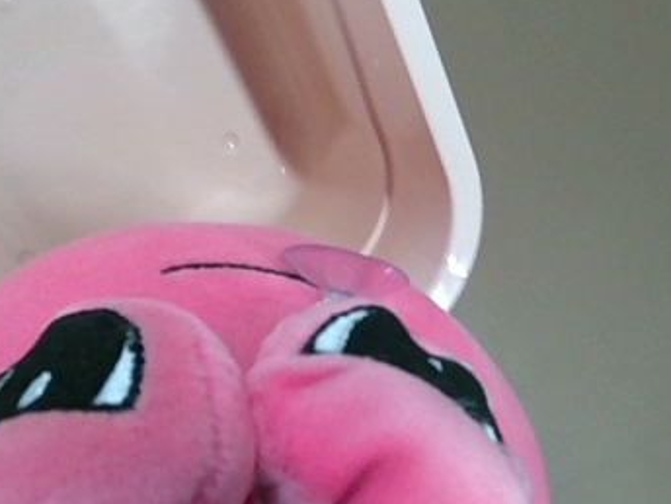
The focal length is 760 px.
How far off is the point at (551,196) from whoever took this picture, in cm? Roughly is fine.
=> About 45cm.
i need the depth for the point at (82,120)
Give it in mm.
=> 346mm or so.
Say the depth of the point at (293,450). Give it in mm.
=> Around 111mm.
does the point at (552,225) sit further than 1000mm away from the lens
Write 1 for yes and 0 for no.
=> 0
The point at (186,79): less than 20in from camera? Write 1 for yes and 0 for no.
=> 1
